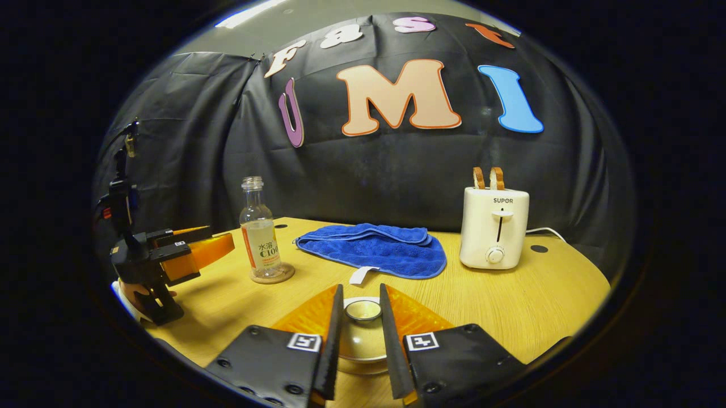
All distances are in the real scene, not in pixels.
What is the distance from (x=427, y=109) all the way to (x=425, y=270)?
488 mm

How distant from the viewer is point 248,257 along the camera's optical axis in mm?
368

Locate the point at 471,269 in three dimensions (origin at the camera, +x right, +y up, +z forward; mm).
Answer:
(216, -140, 305)

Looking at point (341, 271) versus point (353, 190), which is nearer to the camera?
point (341, 271)

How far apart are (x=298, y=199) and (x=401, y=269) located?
21.12 inches

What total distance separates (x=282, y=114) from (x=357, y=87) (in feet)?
1.065

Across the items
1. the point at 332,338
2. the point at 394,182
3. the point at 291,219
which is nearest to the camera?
the point at 332,338

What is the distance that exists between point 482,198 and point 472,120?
1.024ft

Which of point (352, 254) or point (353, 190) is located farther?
point (353, 190)

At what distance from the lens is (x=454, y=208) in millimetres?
504

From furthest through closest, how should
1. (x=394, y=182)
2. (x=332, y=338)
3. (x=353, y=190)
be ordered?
1. (x=353, y=190)
2. (x=394, y=182)
3. (x=332, y=338)

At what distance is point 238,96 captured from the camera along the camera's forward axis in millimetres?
649

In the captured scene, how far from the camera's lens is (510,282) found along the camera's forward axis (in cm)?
22.3

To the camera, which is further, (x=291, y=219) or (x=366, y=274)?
(x=291, y=219)

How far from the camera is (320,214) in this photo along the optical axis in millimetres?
691

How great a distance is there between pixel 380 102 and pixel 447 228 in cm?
49.5

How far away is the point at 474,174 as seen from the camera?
375mm

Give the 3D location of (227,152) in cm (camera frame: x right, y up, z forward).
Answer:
(-72.3, 33.7, 72.6)

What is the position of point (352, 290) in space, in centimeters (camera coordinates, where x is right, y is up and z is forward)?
(-1.8, -14.9, 26.5)

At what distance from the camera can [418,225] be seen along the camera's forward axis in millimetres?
570

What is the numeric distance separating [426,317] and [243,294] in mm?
284

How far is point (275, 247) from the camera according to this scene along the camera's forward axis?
0.972 ft

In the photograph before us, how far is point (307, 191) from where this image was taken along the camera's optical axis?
0.679 meters
